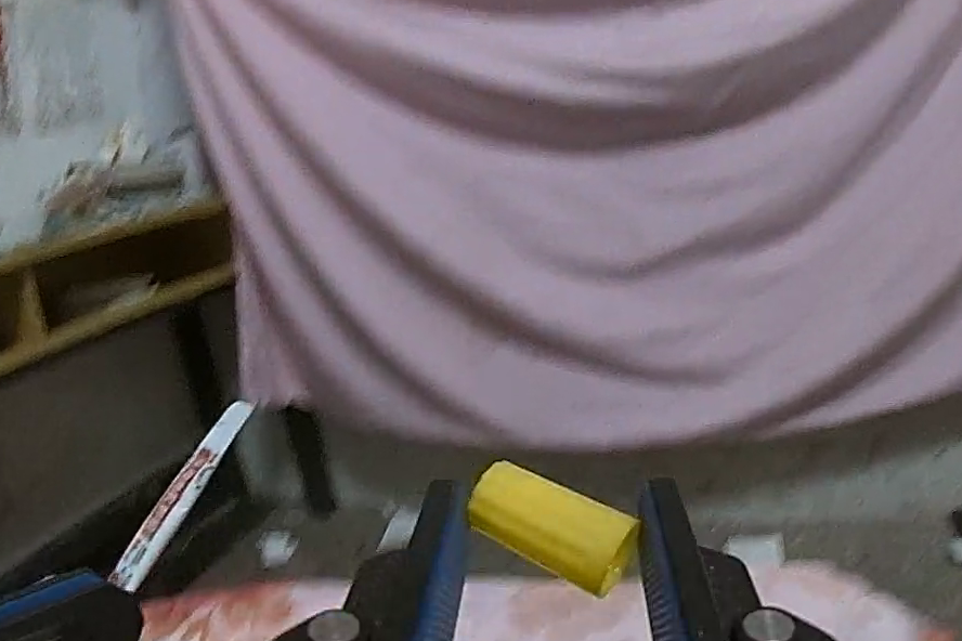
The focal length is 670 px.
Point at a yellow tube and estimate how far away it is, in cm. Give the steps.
Location: (549, 541)
Opposite edges: (535, 566), (569, 488)
Apparent span = sqrt((569 - 535)**2 + (566 - 488)**2) = 85 px
Real span ~ 1.5 cm
Distance from the camera = focal length * real span / apparent span = 670 * 1.5 / 85 = 11.8 cm
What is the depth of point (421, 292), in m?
1.044
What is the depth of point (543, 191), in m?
0.982
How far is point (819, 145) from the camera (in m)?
0.840
